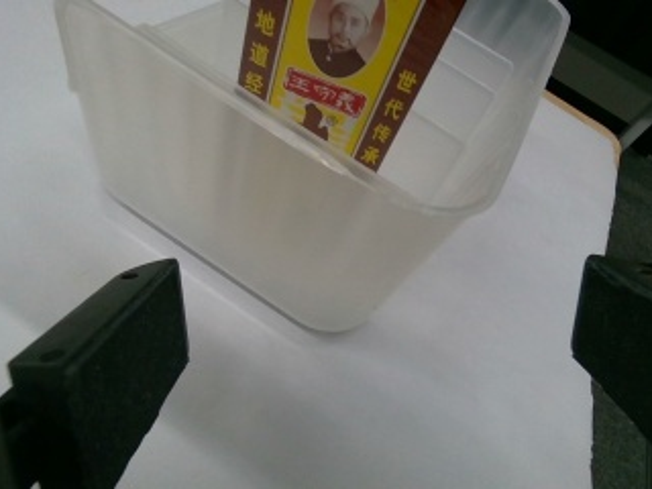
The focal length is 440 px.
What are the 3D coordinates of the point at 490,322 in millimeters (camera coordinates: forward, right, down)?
(216, 81, 39)

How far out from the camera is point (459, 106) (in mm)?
250

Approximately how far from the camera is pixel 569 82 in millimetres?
1534

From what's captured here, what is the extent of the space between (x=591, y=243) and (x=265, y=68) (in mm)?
243

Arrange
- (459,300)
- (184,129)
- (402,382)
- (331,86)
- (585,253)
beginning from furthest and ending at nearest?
(585,253), (459,300), (402,382), (331,86), (184,129)

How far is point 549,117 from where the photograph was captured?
372 millimetres

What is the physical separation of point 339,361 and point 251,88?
0.11m

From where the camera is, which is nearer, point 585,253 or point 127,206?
point 127,206

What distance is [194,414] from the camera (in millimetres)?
151

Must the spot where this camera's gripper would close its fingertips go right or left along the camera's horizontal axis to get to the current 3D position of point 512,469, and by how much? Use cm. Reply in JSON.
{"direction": "right", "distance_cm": 6.2}

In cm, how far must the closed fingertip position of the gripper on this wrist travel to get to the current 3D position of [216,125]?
5.6

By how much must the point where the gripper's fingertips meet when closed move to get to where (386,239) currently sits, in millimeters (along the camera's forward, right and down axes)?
(7, 3, -8)

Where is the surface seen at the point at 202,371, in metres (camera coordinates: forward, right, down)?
(0.160, -0.044, 0.046)

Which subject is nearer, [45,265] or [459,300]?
[45,265]

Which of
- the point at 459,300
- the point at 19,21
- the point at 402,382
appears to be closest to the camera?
the point at 402,382

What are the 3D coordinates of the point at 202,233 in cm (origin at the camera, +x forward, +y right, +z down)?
(16.5, -4.5, -0.4)

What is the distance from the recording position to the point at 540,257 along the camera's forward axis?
258mm

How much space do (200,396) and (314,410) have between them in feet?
0.14

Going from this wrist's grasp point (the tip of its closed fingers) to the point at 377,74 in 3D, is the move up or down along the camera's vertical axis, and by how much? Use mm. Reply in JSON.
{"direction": "up", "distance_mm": 61}

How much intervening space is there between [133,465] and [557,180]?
311 millimetres

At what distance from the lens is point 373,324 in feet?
0.64

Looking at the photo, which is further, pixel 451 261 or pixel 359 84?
pixel 451 261

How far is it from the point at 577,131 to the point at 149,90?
1.217ft

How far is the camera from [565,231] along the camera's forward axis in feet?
0.92

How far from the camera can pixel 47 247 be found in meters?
0.17

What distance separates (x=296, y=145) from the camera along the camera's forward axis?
107 mm
